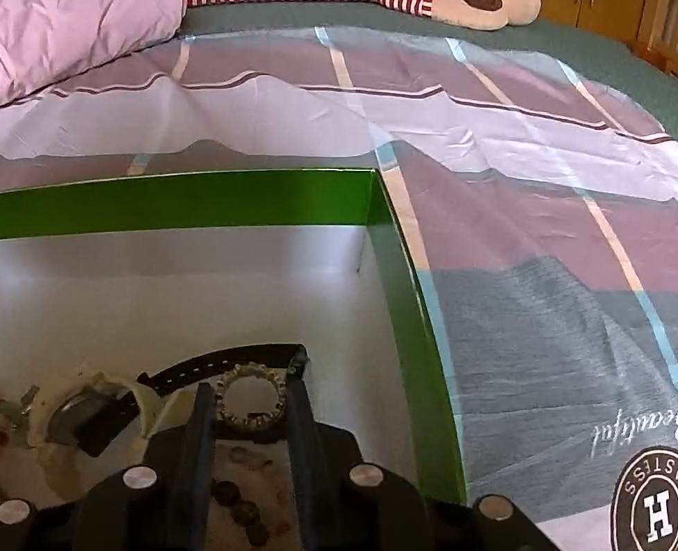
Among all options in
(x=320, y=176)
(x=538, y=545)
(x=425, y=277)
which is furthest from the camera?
(x=425, y=277)

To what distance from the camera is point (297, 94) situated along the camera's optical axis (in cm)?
39.8

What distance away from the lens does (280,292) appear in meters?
0.233

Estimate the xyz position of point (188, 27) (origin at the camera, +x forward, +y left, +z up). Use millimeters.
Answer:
(602, 232, 423)

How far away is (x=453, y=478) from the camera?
0.109 m

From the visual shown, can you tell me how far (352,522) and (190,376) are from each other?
4.69 inches

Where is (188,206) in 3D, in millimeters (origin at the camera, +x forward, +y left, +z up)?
(199, 73, 34)

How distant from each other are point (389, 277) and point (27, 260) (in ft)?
0.672

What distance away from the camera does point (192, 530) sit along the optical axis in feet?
0.207

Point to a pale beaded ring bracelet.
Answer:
(251, 405)

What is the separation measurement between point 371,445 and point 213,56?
502mm

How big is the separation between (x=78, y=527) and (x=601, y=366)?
258 mm

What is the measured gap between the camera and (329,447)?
0.300 ft

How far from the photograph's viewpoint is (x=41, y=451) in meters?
0.137

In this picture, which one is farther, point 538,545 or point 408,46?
point 408,46

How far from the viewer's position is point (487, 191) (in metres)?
0.318

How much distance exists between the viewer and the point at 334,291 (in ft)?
0.776

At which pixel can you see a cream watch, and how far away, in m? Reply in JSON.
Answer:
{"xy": [83, 415], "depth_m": 0.148}

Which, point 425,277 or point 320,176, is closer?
point 320,176
